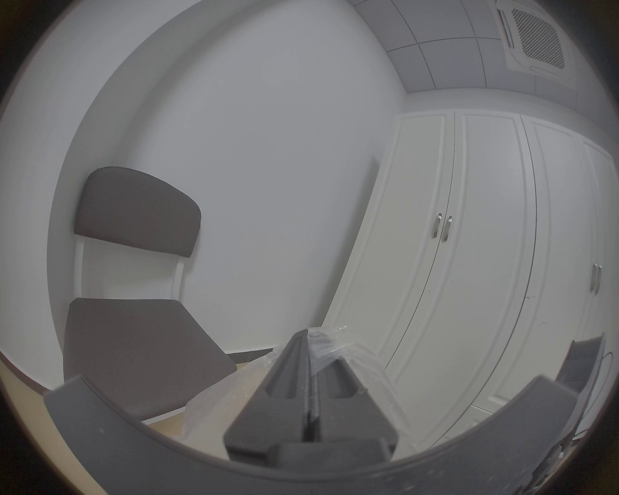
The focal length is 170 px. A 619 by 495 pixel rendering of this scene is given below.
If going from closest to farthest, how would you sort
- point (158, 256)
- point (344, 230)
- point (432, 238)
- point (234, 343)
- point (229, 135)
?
point (158, 256) < point (229, 135) < point (432, 238) < point (234, 343) < point (344, 230)

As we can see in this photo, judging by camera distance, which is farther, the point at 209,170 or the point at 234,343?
the point at 234,343

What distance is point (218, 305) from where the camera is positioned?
670 mm

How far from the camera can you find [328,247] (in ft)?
3.47

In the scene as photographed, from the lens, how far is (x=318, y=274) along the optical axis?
1060mm

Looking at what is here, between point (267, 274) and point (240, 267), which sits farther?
point (267, 274)

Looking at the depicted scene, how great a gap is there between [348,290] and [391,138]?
92.2cm

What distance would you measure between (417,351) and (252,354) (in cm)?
87.4

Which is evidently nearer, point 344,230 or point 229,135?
point 229,135

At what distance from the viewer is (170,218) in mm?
408

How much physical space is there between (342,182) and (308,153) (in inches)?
12.11

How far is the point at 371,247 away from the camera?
0.79 meters

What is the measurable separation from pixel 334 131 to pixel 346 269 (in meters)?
0.79

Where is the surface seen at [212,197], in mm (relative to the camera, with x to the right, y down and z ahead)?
(-363, -189, 550)

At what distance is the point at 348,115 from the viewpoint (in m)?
0.87

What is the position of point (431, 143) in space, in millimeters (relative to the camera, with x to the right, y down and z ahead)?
(638, -549, 660)

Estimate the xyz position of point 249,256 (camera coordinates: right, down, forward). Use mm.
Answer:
(-269, 36, 716)

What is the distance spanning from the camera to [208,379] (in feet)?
0.85

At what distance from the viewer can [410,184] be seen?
2.342ft

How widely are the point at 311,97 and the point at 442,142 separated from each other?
2.343 ft

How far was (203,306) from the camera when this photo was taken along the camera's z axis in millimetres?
624

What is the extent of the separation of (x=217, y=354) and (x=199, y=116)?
2.497ft

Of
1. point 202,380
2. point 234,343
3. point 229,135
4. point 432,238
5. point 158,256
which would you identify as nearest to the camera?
point 202,380
